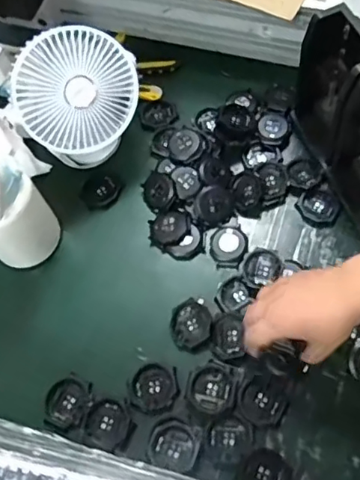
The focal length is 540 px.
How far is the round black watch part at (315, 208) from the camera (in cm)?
68.9
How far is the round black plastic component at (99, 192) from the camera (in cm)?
72.0
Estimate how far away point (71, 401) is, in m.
0.58
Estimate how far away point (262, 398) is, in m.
0.57
